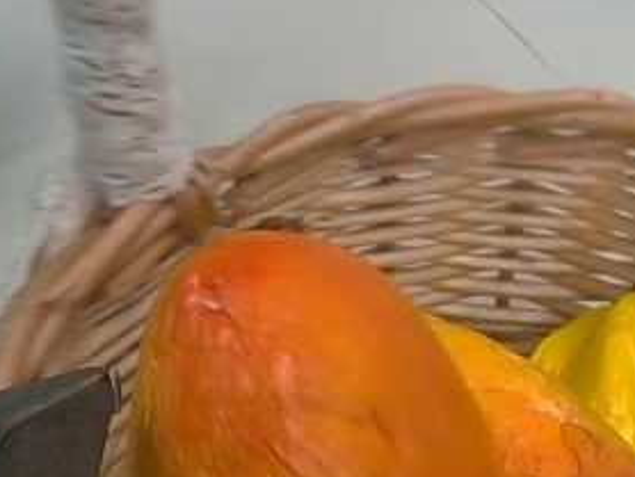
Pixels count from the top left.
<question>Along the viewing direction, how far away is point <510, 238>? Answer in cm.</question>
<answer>22.9</answer>
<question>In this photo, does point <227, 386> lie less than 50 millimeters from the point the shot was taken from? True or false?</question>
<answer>false</answer>
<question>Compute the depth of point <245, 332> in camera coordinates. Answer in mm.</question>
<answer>105</answer>
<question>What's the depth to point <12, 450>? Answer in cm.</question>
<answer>7.4</answer>
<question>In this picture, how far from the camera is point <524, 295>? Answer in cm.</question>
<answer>23.3</answer>
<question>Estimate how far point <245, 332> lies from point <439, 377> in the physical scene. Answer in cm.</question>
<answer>2.5</answer>
